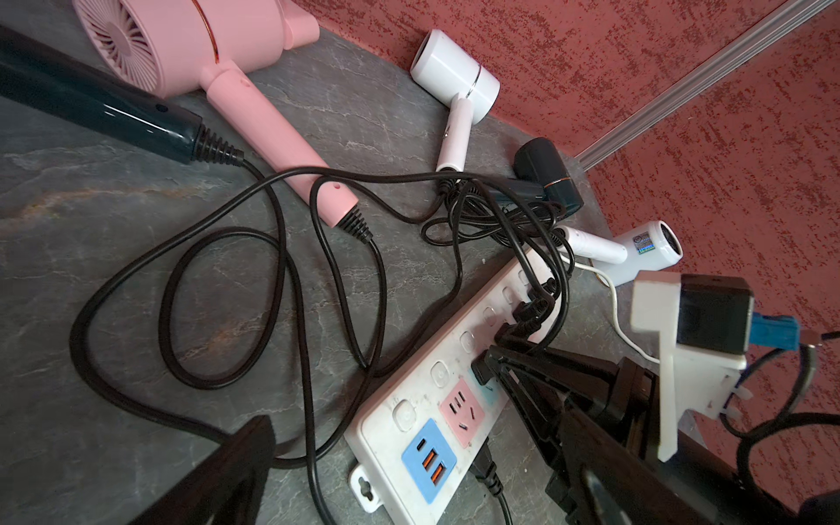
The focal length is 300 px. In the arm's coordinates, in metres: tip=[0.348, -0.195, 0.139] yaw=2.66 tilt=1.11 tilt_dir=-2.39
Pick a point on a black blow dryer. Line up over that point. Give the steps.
Black blow dryer: pixel (173, 128)
Spot straight below the gripper: (310, 437)
Gap right in the picture ~ -0.120 m
Gap up in the picture ~ 0.155 m
Picture right, in the arm's axes = (cos(yaw), sin(yaw)) = (cos(2.66), sin(2.66)) = (-0.886, 0.463)
Picture up, in the arm's axes = (-sin(yaw), cos(yaw)) = (-0.463, -0.886)
Move = gap right * picture right + gap up * picture up = -0.120 * (-0.886, 0.463) + 0.155 * (-0.463, -0.886) = (0.035, -0.193) m
Target = tip + move = (0.348, -0.195) + (0.035, -0.193) = (0.383, -0.388) m
Distance to move = sqrt(0.035**2 + (-0.193)**2) = 0.196 m
Already lined up (within 0.02 m)? 0.196 >= 0.02, so no
